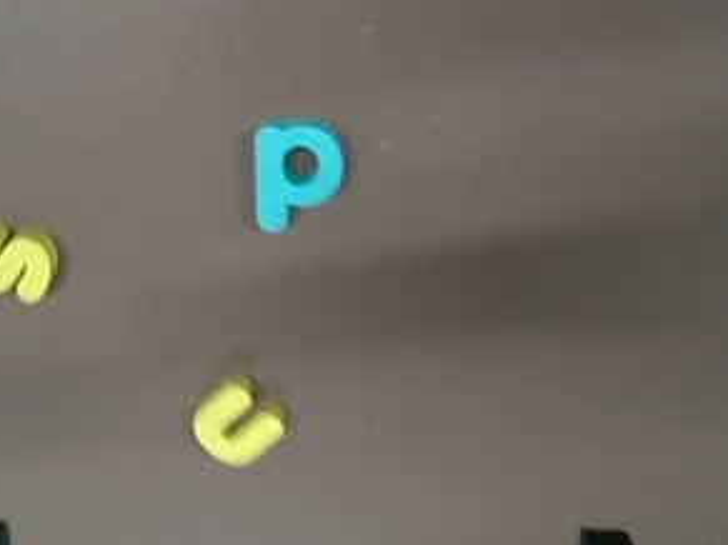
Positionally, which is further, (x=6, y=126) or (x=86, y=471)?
(x=86, y=471)

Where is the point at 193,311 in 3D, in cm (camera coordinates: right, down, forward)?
(-5.2, 1.1, 29.8)

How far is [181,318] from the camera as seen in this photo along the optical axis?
29.9 cm

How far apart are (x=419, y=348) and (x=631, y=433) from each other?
77 millimetres

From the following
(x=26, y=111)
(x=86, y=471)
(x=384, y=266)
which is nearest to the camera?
(x=26, y=111)

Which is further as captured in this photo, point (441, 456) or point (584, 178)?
point (441, 456)

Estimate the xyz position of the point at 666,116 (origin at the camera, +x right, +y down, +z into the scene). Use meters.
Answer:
(0.087, -0.045, 0.276)

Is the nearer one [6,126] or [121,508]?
[6,126]

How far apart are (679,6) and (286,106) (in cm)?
11.3

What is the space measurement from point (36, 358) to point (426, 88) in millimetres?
147

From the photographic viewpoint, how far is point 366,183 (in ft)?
0.927

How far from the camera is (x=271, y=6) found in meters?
0.261

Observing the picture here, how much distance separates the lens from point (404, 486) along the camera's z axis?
327mm

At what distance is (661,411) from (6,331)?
20.9 cm

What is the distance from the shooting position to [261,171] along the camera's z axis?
27.4 cm

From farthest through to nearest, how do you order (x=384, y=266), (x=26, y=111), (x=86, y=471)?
(x=86, y=471) > (x=384, y=266) > (x=26, y=111)

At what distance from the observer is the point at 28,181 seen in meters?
0.280

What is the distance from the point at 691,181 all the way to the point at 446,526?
14.1 cm

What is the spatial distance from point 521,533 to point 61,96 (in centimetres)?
20.7

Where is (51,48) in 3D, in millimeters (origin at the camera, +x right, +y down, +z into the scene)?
(-87, -62, 264)

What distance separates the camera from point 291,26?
0.263 meters

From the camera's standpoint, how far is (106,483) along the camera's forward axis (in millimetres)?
323

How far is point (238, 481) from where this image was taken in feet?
1.064
